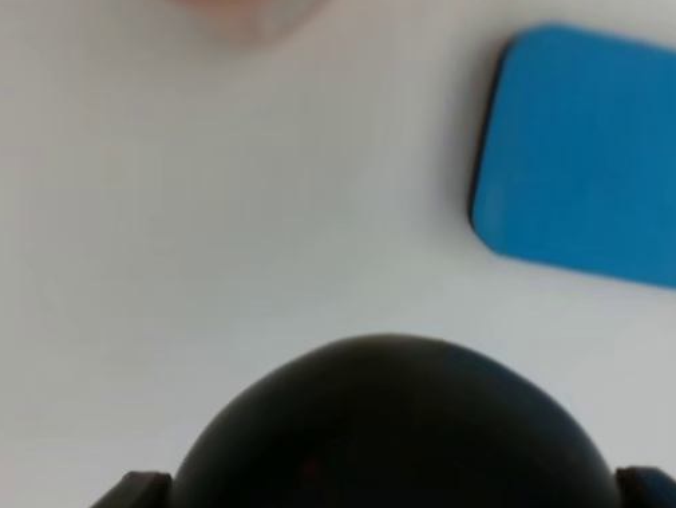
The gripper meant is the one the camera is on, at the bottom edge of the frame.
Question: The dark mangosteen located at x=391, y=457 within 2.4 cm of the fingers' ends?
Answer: No.

